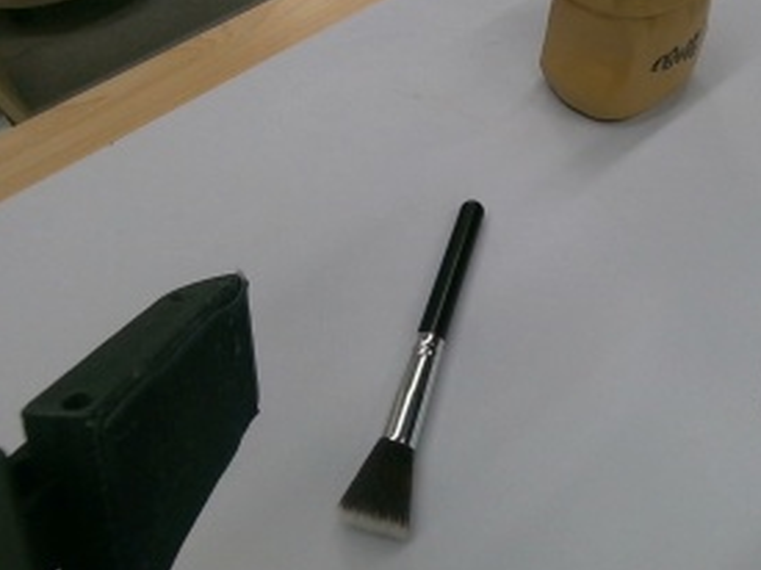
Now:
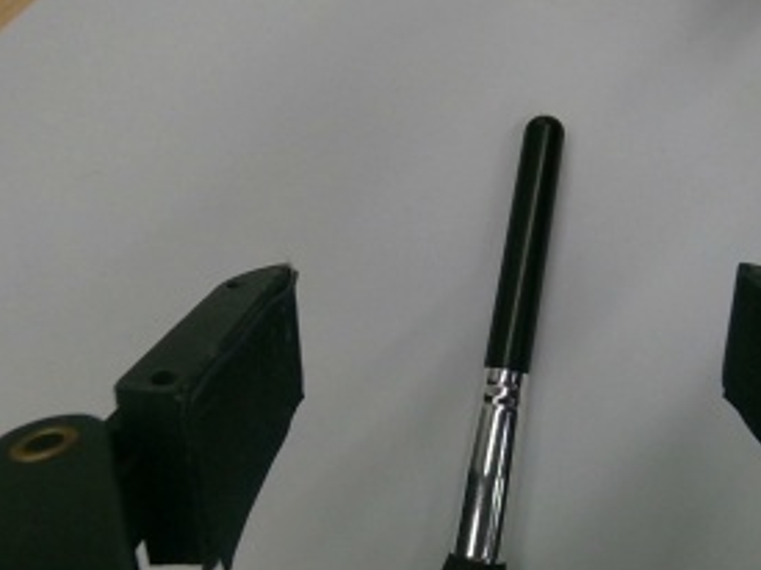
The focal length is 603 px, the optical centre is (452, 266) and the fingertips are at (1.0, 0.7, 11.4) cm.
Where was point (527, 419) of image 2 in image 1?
[443, 373]
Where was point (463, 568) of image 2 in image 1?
[386, 449]
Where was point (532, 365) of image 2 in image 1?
[450, 342]
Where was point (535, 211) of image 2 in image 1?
[460, 250]
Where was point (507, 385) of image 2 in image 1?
[431, 343]
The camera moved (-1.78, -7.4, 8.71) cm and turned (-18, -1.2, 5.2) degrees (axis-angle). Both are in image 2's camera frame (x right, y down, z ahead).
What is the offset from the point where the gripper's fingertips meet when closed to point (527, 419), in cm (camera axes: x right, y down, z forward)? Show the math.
Same point in image 1: (443, 373)
Lens distortion: small
Without the rotation = (443, 373) rotated by (18, 1.2, -5.2) degrees = (457, 182)
Parallax in y = 182 - 419 = -237 px
Pixels from centre = 182 - 266 = -84 px
Depth = (focal length * move down - pixels from centre * move ahead) / parallax = (603 * (-7.4) - (-84) * 8.71) / (-237) = (-4462.2 - (-731.64)) / (-237) = -3730.56 / (-237) = 15.7 cm
Right of the camera = (x - centre x) * depth / focal length = (527 - 452) * 15.7 / 603 = 2.0 cm
Down from the camera = (y - centre y) * depth / focal length = (419 - 266) * 15.7 / 603 = 4.0 cm
From the fingertips = (right, down, depth) - fingertips = (2.0, 4.0, 15.7) - (1.0, 0.7, 11.4) = (1.0, 3.3, 4.3) cm
Between the fingers? no
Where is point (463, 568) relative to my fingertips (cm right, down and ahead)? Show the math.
Same point in image 1: (386, 449)
Lens distortion: small
Without the rotation = (386, 449) rotated by (18, 1.2, -5.2) degrees = (409, 259)
Parallax in y = 259 - 568 = -309 px
Pixels from centre = 259 - 266 = -7 px
Depth = (focal length * move down - pixels from centre * move ahead) / parallax = (603 * (-7.4) - (-7) * 8.71) / (-309) = (-4462.2 - (-60.97)) / (-309) = -4401.23 / (-309) = 14.2 cm
Right of the camera = (x - centre x) * depth / focal length = (463 - 452) * 14.2 / 603 = 0.3 cm
Down from the camera = (y - centre y) * depth / focal length = (568 - 266) * 14.2 / 603 = 7.1 cm
From the fingertips = (right, down, depth) - fingertips = (0.3, 7.1, 14.2) - (1.0, 0.7, 11.4) = (-0.7, 6.4, 2.8) cm
Between the fingers? no
